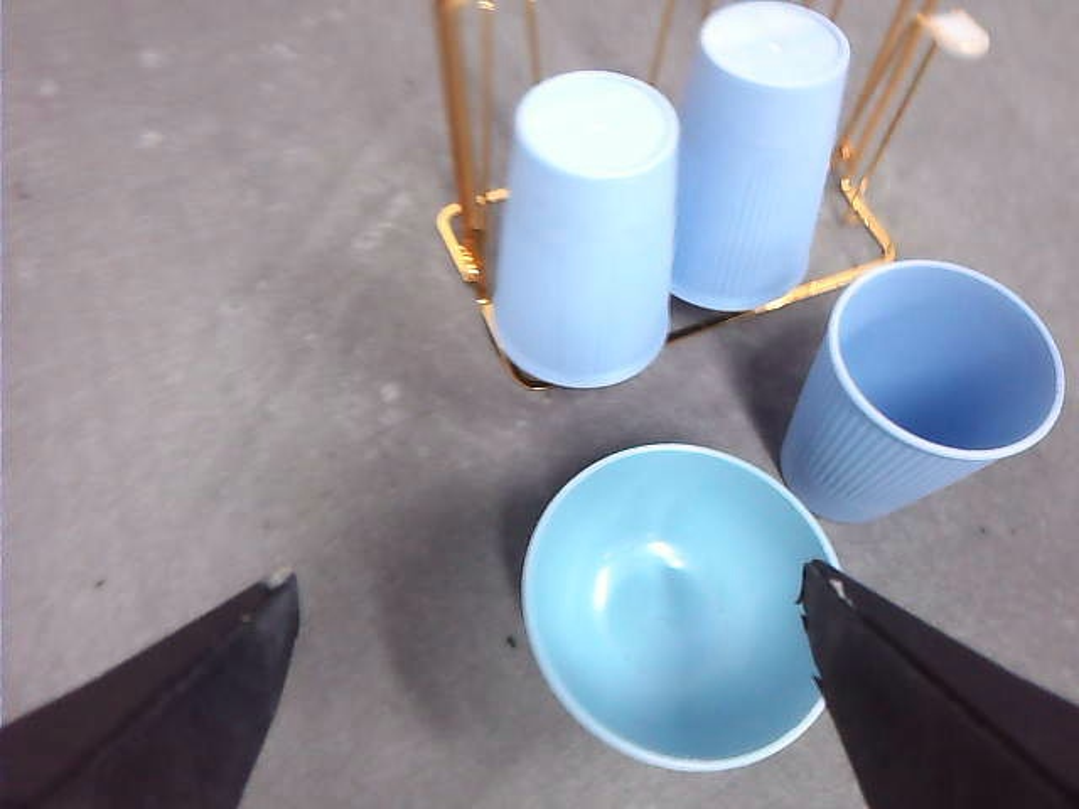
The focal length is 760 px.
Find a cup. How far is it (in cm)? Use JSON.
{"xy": [934, 380], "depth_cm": 32.9}
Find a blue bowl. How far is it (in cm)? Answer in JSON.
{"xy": [668, 555], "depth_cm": 34.0}
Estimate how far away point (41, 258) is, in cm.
41.8
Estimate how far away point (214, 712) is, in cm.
9.7
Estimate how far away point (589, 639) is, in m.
0.318
